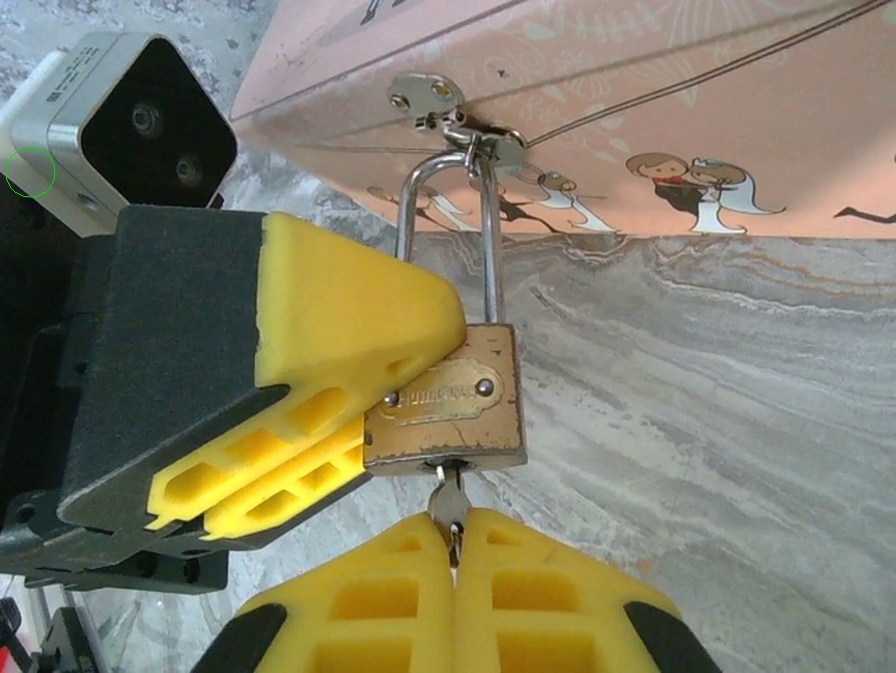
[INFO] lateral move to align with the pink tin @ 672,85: 1.5 in to the right
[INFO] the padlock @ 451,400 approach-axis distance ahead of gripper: 0.6 in
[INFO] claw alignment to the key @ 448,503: 0.0 in to the left, 0.3 in up
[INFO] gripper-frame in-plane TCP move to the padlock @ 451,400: 0.0 in to the left, 0.8 in up
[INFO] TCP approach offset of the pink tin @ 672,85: 1.4 in
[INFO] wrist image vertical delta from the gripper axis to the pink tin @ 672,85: 2.8 in up
